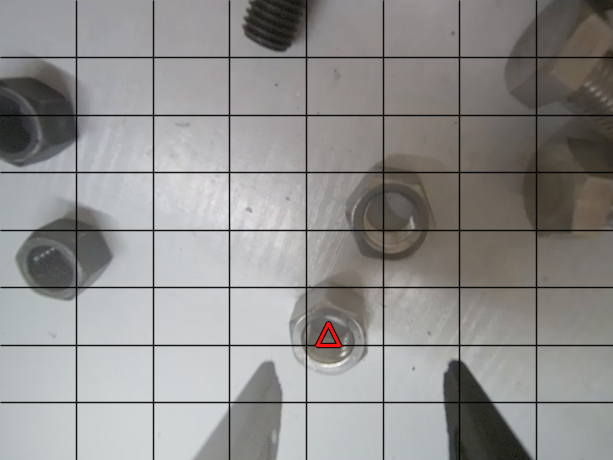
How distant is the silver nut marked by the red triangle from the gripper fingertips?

0.028 m.

